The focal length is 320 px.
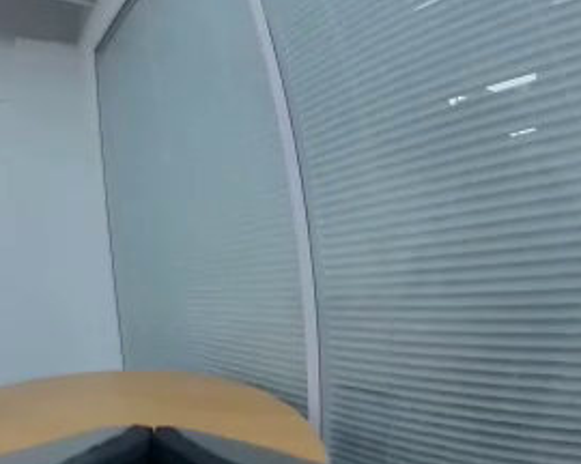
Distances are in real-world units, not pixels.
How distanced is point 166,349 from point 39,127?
1395 mm

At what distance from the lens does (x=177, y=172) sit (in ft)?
3.559

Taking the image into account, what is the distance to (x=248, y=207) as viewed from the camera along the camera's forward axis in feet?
2.930

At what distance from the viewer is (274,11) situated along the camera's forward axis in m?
0.823

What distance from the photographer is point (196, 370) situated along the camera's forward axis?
3.350ft

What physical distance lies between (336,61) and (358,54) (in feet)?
0.169

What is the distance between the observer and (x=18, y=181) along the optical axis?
1.234 metres

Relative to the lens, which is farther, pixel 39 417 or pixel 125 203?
pixel 125 203

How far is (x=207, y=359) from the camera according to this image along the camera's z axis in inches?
38.91

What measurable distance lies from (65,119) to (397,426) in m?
2.003

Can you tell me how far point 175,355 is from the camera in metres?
1.094

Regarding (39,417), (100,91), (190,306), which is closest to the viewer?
(39,417)

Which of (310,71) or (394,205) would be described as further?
(310,71)

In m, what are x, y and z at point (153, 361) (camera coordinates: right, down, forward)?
(-0.532, 0.542, 1.186)

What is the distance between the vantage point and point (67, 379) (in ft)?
2.570

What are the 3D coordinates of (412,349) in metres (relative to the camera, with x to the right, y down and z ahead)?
(0.245, 0.217, 0.641)

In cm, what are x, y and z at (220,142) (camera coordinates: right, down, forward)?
(-19.6, -27.0, 95.6)

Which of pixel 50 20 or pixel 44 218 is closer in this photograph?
pixel 44 218

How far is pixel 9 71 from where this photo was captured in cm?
130.5

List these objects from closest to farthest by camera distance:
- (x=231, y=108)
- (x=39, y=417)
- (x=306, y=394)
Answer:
(x=39, y=417), (x=306, y=394), (x=231, y=108)

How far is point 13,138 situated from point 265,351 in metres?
1.638

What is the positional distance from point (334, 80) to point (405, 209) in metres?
0.320

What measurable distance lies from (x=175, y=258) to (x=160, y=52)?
2.723 feet
